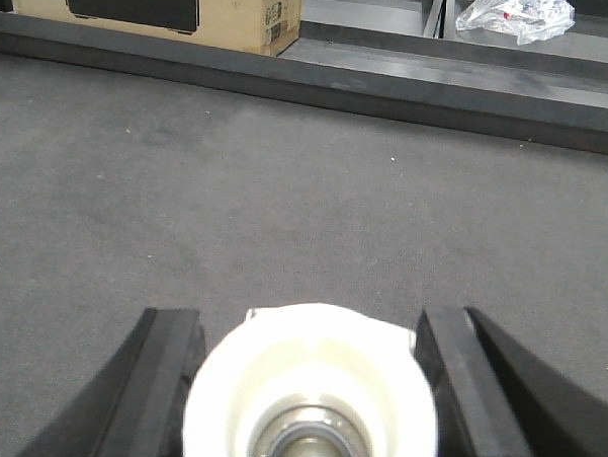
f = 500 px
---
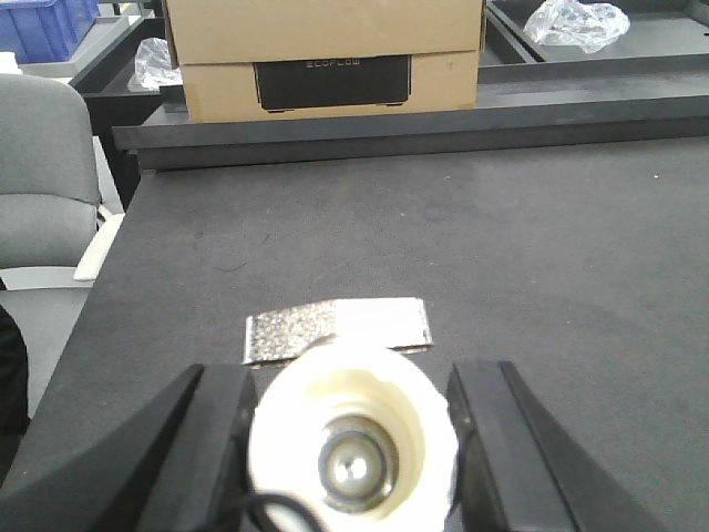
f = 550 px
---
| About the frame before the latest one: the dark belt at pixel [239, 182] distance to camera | 70 centimetres. |
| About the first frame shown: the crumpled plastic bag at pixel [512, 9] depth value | 142 centimetres. |
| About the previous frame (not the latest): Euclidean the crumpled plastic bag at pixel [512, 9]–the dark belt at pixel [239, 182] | 114 centimetres. |
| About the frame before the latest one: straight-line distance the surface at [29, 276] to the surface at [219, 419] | 55 centimetres. |
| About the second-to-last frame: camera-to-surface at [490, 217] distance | 67 centimetres. |
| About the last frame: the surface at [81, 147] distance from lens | 110 centimetres. |
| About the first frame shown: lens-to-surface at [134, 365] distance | 9 centimetres. |
